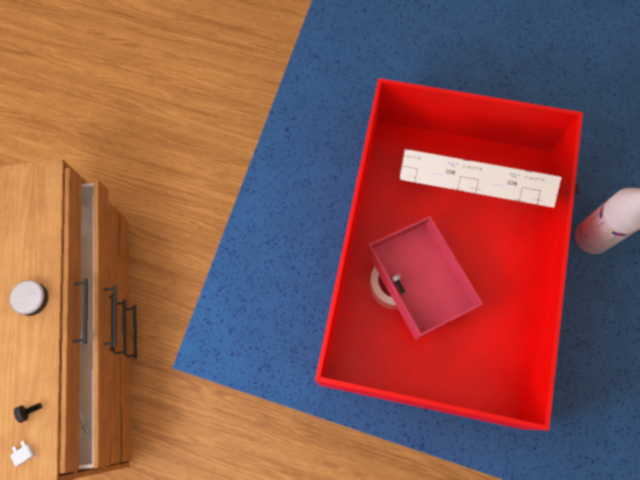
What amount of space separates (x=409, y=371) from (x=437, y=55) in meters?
0.725

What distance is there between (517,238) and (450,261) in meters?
0.172

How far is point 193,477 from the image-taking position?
6.153ft

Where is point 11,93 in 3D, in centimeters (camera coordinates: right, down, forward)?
(-114.1, -54.2, 227.5)

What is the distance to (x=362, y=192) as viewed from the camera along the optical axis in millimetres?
1336

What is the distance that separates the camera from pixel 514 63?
1413 millimetres

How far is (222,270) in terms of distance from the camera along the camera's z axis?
130.3 cm

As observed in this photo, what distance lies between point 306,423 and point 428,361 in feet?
2.606

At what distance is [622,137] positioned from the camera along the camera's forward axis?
1.352 meters

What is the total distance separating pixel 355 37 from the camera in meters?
1.449

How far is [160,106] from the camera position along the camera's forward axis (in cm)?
223.6

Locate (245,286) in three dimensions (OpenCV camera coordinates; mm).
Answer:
(-156, 98, 1291)

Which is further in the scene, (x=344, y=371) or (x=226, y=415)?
(x=226, y=415)

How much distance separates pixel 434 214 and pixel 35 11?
189.8cm

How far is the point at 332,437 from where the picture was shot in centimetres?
189.2

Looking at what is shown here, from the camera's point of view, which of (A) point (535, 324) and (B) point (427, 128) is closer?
(A) point (535, 324)

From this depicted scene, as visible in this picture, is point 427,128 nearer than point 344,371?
No

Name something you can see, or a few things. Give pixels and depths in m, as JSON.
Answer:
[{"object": "box", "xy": [480, 178], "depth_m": 1.119}]
